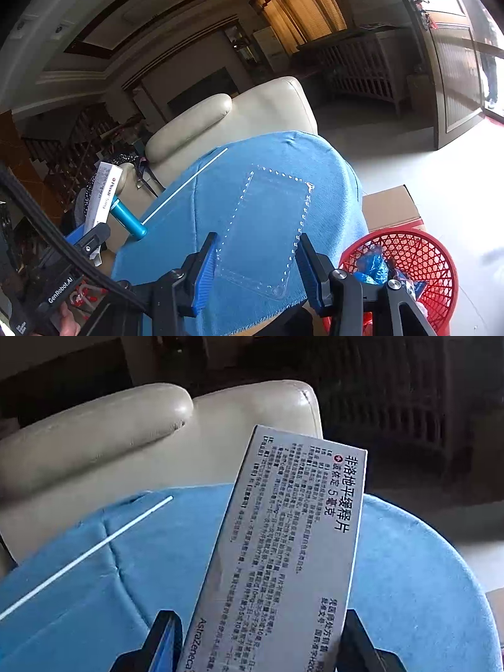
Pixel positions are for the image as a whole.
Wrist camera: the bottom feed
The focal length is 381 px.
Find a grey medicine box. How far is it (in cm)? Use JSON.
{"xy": [284, 585], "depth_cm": 11.3}
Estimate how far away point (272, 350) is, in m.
3.715
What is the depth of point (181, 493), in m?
0.868
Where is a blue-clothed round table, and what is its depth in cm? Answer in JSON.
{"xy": [414, 591], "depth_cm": 44.1}
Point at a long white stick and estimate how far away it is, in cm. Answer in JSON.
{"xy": [76, 562], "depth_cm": 67.8}
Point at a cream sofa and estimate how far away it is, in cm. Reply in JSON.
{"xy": [130, 444], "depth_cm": 82.6}
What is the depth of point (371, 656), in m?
0.090
